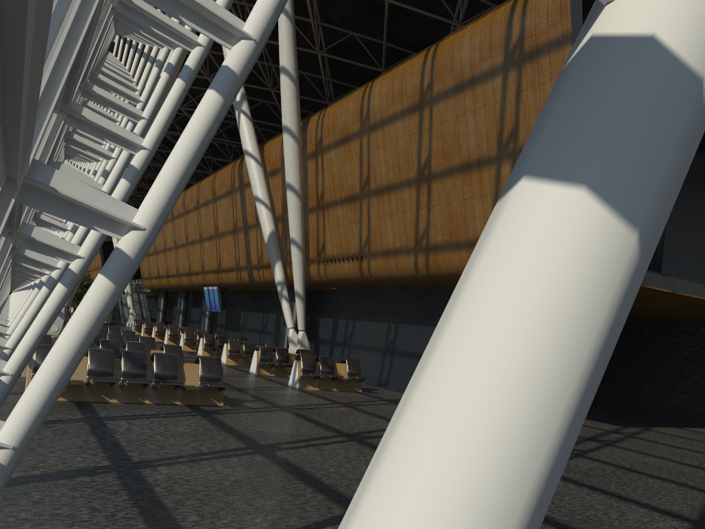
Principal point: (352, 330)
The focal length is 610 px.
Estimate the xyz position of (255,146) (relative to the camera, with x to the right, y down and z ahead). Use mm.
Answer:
(-3439, -6541, 21582)

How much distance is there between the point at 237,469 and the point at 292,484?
75 centimetres

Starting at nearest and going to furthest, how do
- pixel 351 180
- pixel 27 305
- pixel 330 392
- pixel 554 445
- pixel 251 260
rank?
pixel 554 445 → pixel 27 305 → pixel 330 392 → pixel 351 180 → pixel 251 260

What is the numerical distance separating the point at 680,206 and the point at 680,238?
1119 mm

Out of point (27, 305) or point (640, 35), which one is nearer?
point (640, 35)

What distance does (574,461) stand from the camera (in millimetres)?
9318

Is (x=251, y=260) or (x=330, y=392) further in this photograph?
(x=251, y=260)

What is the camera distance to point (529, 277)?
448mm

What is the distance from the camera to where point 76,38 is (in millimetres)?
2730

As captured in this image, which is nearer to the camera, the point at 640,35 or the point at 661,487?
the point at 640,35

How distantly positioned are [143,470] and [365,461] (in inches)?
109

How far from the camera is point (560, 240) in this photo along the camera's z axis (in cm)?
45

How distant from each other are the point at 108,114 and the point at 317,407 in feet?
30.5

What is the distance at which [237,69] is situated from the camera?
9.98ft

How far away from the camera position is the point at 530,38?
35.5 feet

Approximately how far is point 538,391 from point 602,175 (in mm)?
175

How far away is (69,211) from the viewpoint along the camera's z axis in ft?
9.06

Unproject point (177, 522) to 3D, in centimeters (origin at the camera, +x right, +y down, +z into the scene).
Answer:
(-137, 151, 478)

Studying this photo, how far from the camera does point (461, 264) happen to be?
1343 cm

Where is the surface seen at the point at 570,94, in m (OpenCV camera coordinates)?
(0.18, -0.20, 0.50)

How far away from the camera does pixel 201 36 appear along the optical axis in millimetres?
5632

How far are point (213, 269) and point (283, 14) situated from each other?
46.7 feet

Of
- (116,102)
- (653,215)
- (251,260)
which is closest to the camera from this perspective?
(653,215)
